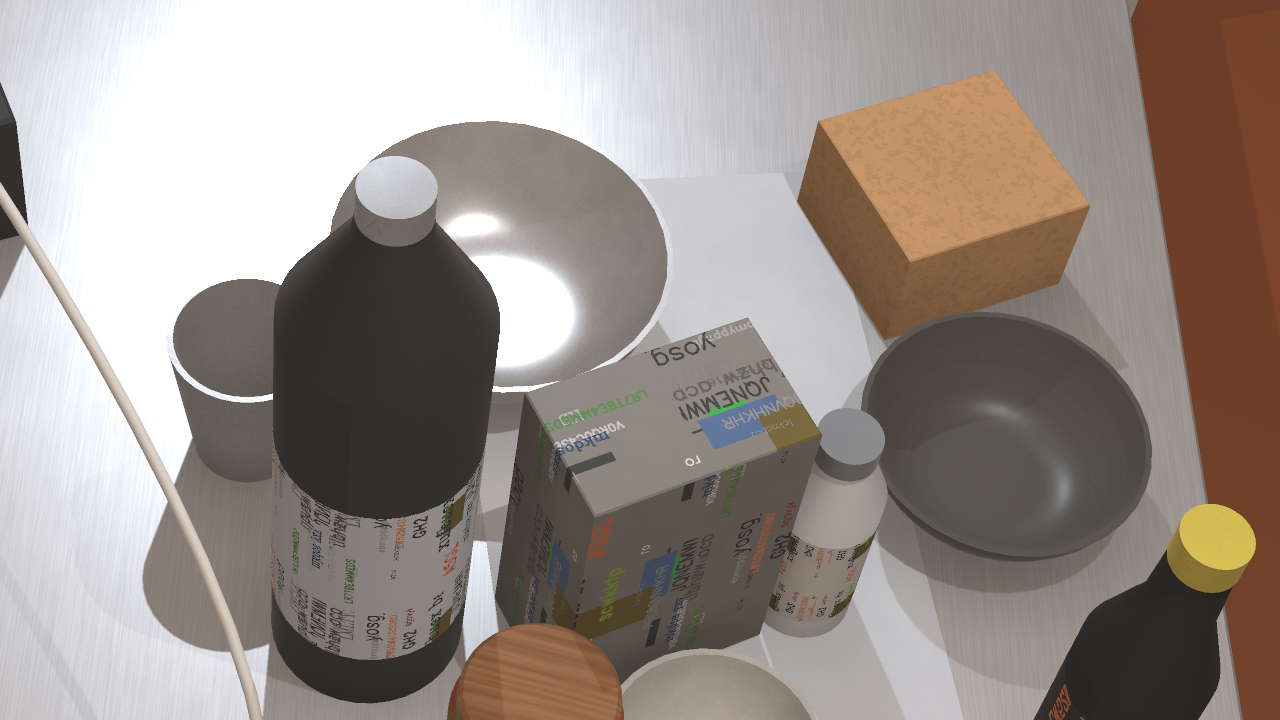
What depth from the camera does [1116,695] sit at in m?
1.031

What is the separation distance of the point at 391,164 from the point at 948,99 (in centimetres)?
46.9

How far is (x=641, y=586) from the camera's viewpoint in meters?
1.092

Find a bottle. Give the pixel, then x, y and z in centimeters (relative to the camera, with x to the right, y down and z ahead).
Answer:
(378, 442), at (-10.1, 3.2, 97.9)

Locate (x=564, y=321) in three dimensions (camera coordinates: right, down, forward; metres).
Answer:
(-0.038, -0.019, 1.283)

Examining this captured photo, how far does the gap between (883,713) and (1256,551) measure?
1040mm

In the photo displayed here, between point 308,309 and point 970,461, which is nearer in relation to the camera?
point 308,309

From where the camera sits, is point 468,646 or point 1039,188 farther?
point 1039,188

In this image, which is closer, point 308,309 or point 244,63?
point 308,309

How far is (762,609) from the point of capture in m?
1.171

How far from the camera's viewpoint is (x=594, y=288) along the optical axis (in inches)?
50.81

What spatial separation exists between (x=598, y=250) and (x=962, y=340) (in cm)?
19.0

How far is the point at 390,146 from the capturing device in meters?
1.273

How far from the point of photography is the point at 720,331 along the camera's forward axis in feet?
3.558

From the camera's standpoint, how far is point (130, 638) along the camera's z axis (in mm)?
1153

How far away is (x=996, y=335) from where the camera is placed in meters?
1.272

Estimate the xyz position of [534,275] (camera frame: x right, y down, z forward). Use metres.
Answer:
(-0.054, -0.043, 1.298)

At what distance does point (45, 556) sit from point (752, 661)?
12.99 inches

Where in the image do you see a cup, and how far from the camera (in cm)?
(228, 362), 121.4 cm
